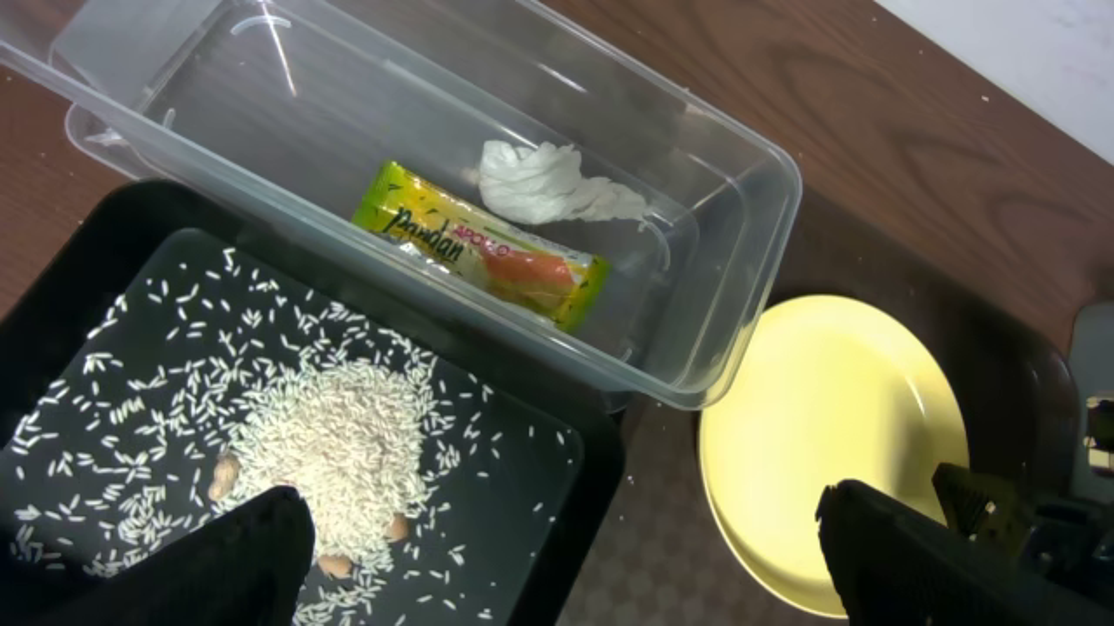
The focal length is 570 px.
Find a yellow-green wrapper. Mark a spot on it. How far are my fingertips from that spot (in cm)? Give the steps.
Where the fingertips would meet: pixel (556, 513), depth ~ 9.5 cm
Yellow-green wrapper: pixel (547, 277), depth ~ 31.0 cm
Ahead = object depth - fingertip depth = 31.0 - 9.5 = 21.5 cm
Right of the fingertips ~ -0.7 cm
Down from the fingertips ~ -5.3 cm
Distance = sqrt(ahead**2 + right**2 + down**2) = sqrt(21.5**2 + (-0.7)**2 + (-5.3)**2) = 22.2 cm
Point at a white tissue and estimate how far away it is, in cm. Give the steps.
Pixel: (535, 190)
Edges: (479, 181), (625, 186)
Size in the image = sqrt((625 - 479)**2 + (186 - 181)**2) = 146 px
True size ~ 8.4 cm
Distance from the camera = focal length * true size / size in the image = 570 * 8.4 / 146 = 32.8 cm
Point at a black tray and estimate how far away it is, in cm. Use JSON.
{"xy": [157, 228], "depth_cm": 28.0}
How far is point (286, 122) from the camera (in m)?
0.312
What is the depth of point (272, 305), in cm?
29.1
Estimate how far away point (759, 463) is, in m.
0.337
